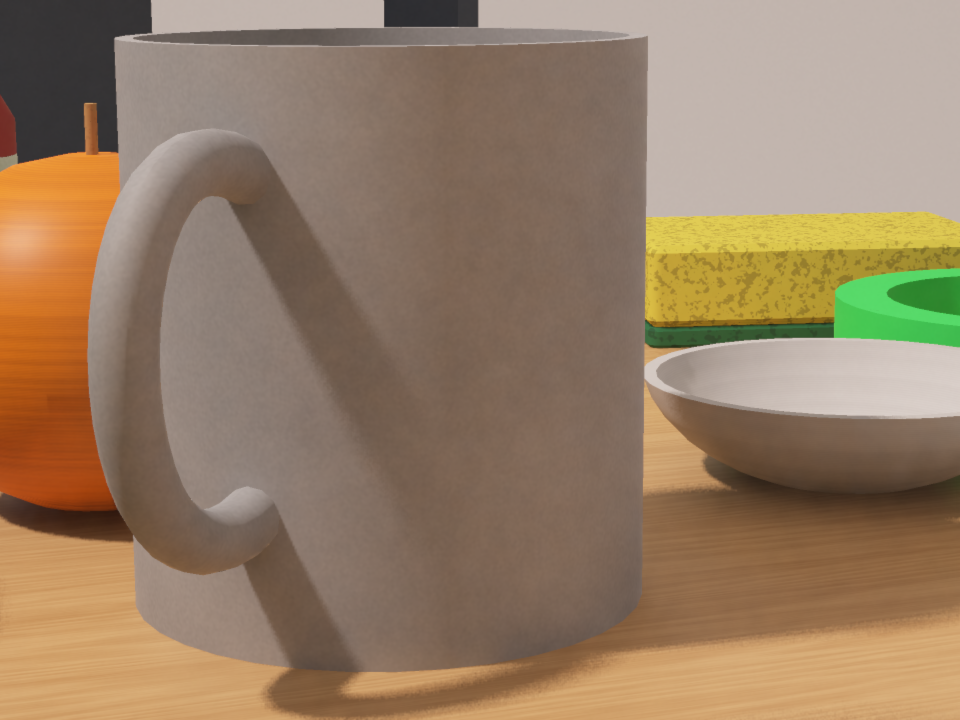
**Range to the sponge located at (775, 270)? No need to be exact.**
around 0.59 m

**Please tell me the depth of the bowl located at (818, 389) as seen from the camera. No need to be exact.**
around 0.48 m

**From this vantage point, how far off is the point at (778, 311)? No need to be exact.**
around 0.59 m

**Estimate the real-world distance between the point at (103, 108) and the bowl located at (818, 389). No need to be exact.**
around 2.99 m

